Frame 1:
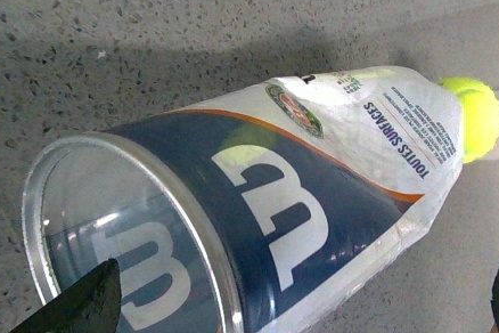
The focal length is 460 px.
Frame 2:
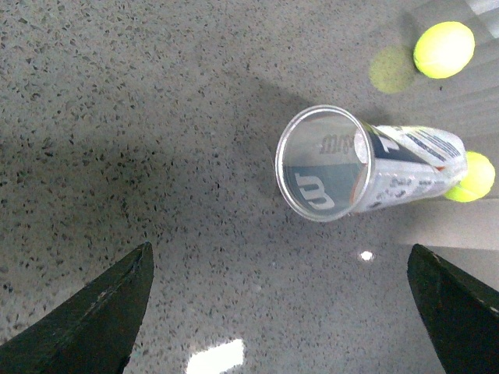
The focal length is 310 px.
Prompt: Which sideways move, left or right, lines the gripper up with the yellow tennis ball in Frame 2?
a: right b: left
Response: a

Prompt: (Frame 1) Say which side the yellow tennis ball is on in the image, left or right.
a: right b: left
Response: a

